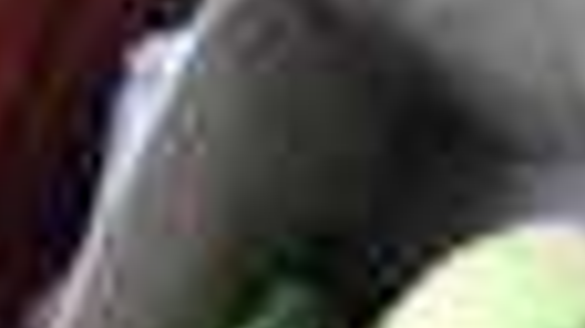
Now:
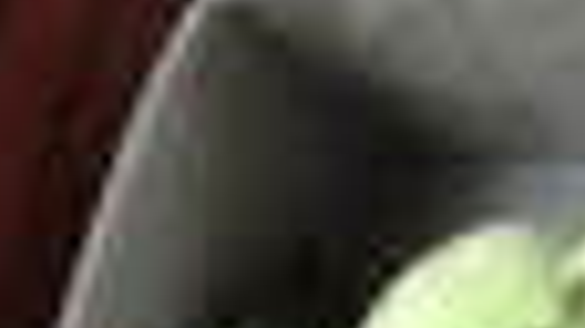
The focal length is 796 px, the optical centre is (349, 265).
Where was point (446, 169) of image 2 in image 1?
[488, 157]
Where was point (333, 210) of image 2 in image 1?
[364, 190]
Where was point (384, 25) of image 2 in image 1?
[454, 2]
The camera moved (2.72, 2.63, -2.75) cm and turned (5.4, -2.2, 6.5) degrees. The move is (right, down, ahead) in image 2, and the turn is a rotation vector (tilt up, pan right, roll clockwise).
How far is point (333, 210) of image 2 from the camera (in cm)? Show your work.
Match in image 1: (364, 190)
Lens distortion: small
Corrected for the turn = (364, 190) rotated by (-5.4, 2.2, -6.5) degrees = (390, 262)
Disparity in x = 390 - 333 = 57 px
Pixels from centre = 390 - 349 = 41 px
Depth = (focal length × move right - pixels from centre × move ahead) / disparity = (796 × 2.72 - 41 × (-2.75)) / 57 = (2165.12 - (-112.75)) / 57 = 2277.87 / 57 = 40.0 cm
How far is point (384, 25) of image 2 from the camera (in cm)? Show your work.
Match in image 1: (454, 2)
Lens distortion: too large to triangulate
Depth ≈ 33.2 cm
